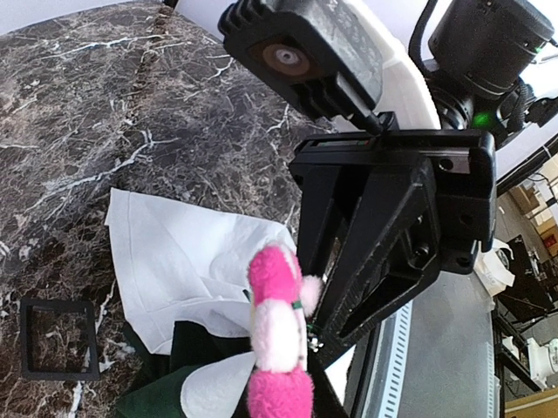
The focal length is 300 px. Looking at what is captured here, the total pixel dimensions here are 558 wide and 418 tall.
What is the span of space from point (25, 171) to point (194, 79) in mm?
340

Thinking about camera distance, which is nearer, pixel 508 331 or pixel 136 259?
pixel 136 259

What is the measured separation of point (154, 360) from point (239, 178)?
27.9 cm

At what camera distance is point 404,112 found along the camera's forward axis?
0.117m

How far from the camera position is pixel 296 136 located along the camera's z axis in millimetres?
572

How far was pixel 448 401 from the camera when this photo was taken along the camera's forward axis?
40.4cm

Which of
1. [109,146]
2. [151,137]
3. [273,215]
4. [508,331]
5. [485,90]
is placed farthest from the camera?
[508,331]

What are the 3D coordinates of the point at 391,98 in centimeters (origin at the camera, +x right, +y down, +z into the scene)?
(5.0, -4.6, 11.5)

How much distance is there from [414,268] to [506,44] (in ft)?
0.405

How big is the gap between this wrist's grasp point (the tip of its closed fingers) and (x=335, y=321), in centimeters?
2.4

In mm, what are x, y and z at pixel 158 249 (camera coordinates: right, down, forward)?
(-119, 43, 288)

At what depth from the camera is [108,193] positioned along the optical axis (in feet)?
0.984

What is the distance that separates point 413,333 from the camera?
44.8 centimetres

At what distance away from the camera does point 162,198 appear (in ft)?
1.058

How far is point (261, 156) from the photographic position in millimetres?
482

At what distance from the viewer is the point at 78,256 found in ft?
0.810

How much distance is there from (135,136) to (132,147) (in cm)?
2.2

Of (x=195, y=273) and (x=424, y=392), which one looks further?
(x=424, y=392)

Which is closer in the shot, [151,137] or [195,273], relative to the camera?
[195,273]

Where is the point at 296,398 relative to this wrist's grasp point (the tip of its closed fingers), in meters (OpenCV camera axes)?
(0.002, -0.015, -0.039)

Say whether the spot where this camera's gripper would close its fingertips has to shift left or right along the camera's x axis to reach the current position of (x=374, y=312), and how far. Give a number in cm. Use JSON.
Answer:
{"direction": "right", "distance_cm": 4.0}

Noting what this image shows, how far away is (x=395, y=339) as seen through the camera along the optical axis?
1.364 ft

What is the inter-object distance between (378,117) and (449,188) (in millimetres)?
44

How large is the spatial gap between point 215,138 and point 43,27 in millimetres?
405

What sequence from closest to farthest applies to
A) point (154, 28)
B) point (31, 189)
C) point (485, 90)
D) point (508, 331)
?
point (485, 90)
point (31, 189)
point (154, 28)
point (508, 331)

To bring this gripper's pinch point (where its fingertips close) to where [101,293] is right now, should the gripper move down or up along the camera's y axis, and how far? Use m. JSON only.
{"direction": "down", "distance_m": 0.027}

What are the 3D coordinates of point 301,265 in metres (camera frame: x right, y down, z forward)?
(0.010, 0.023, 0.116)
